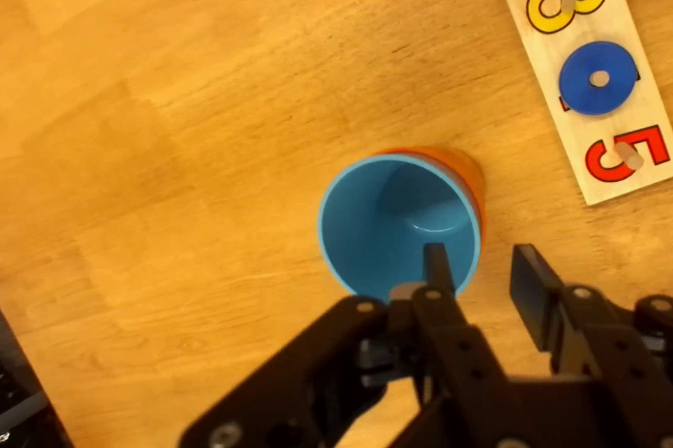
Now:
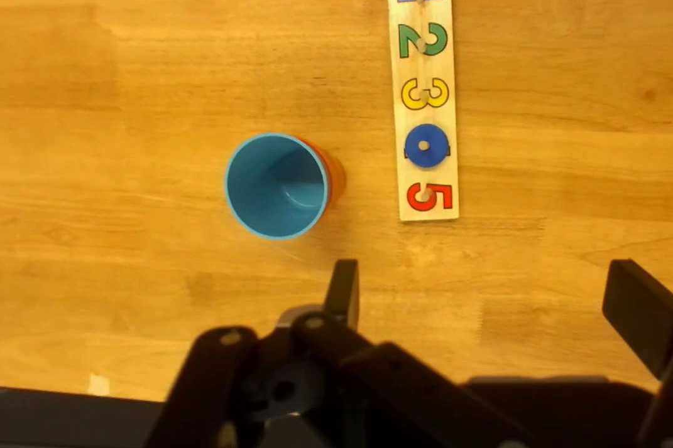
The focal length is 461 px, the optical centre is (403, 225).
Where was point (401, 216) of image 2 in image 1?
[587, 198]
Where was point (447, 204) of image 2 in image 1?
[659, 157]
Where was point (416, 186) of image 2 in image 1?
[598, 146]
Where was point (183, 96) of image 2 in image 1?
[249, 145]
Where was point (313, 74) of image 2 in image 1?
[391, 46]
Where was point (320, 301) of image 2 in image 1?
[503, 346]
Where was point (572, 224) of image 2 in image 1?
out of view
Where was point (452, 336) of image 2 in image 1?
out of view
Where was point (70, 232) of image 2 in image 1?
[198, 338]
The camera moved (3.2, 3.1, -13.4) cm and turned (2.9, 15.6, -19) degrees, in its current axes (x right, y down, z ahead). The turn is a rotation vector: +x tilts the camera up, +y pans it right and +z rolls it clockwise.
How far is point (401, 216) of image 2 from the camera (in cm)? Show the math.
Same point in image 1: (587, 198)
Lens distortion: small
Without the rotation = (587, 198) rotated by (-2.9, -15.6, 19) degrees = (450, 260)
Shift in x = 450 − 401 = 49 px
Pixels from centre = 450 − 403 = 47 px
Depth = (focal length × move right − pixels from centre × move ahead) ÷ shift = (461 × 3.2 − 47 × (-13.4)) ÷ 49 = (1475.2 − (-629.8)) ÷ 49 = 2105 ÷ 49 = 43.0 cm
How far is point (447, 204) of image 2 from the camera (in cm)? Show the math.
Same point in image 1: (659, 157)
Lens distortion: small
Without the rotation = (659, 157) rotated by (-2.9, -15.6, 19) degrees = (518, 245)
Shift in x = 518 − 447 = 71 px
Pixels from centre = 518 − 403 = 115 px
Depth = (focal length × move right − pixels from centre × move ahead) ÷ shift = (461 × 3.2 − 115 × (-13.4)) ÷ 71 = (1475.2 − (-1541)) ÷ 71 = 3016.2 ÷ 71 = 42.5 cm
